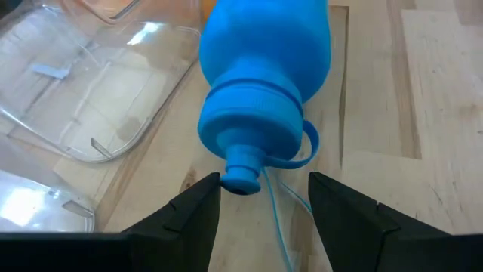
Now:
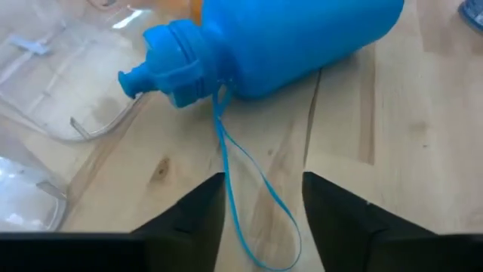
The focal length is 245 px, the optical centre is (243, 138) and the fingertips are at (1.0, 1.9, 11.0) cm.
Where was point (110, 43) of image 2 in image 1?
[127, 61]
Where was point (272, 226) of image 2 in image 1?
[313, 240]
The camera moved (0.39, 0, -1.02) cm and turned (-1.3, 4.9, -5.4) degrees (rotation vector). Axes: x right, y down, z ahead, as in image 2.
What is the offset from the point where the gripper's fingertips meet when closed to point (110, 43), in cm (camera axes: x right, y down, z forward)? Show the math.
Match in image 1: (127, 61)
Lens distortion: small
With the camera's turn undone = (127, 61) rotated by (1.3, -4.9, 5.4) degrees = (108, 39)
Parallax in y = 39 - 43 = -4 px, too small to triangulate
Estimated depth ≈ 21.3 cm
Right of the camera = (x - centre x) · depth / focal length = (110 - 243) · 21.3 / 245 = -11.6 cm
Down from the camera = (y - centre y) · depth / focal length = (43 - 138) · 21.3 / 245 = -8.3 cm
From the fingertips = (right, down, depth) - fingertips = (-11.6, -8.3, 21.3) - (1.0, 1.9, 11.0) = (-12.6, -10.2, 10.3) cm
Between the fingers? no
